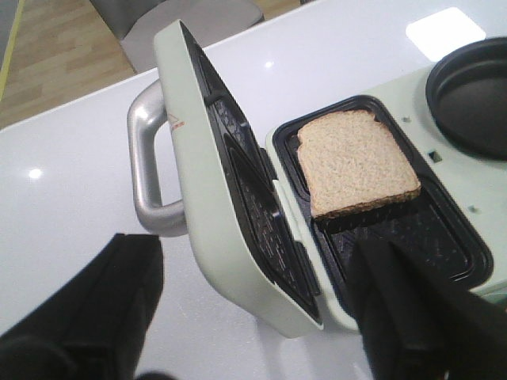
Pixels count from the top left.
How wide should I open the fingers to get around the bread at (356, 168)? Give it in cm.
10.0 cm or so.

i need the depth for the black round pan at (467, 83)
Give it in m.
I'd say 0.447 m.

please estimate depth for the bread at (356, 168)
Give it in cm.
I'd estimate 40.2 cm.

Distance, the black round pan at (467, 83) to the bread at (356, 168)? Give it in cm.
Somewhere around 17.4 cm.

